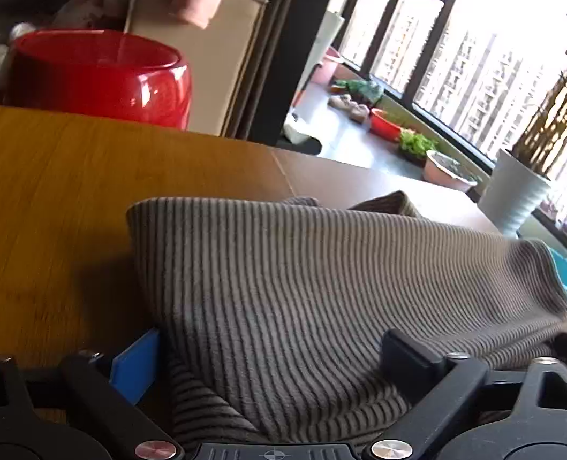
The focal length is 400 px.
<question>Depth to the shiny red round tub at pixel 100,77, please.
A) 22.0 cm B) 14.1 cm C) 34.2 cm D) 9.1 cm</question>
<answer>C) 34.2 cm</answer>
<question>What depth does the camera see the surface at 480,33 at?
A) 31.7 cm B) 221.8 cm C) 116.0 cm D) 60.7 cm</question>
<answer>B) 221.8 cm</answer>
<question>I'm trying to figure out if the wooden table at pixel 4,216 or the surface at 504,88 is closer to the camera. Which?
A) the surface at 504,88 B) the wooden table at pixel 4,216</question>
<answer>B) the wooden table at pixel 4,216</answer>
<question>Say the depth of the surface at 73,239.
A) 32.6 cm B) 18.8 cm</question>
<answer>B) 18.8 cm</answer>
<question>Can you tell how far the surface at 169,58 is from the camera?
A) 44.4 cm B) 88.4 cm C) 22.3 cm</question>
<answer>A) 44.4 cm</answer>
